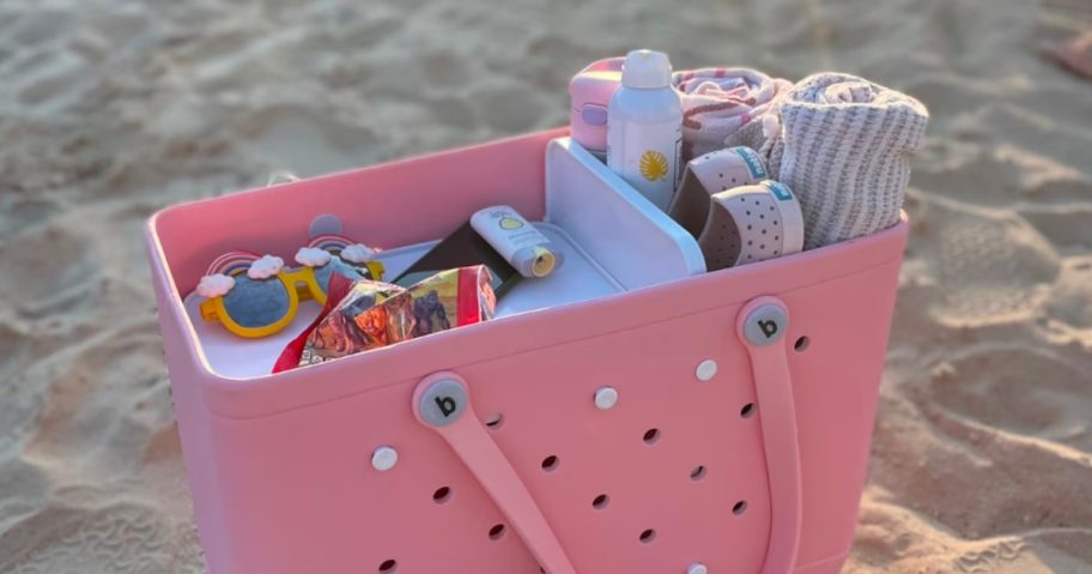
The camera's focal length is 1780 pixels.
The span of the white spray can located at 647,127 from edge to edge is 0.05 metres.
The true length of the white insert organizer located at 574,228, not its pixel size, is 0.33 metres.
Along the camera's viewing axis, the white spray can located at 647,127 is 1.22 metres out.
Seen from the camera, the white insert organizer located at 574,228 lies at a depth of 1.30 metres.
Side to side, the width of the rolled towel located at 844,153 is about 0.10 metres.
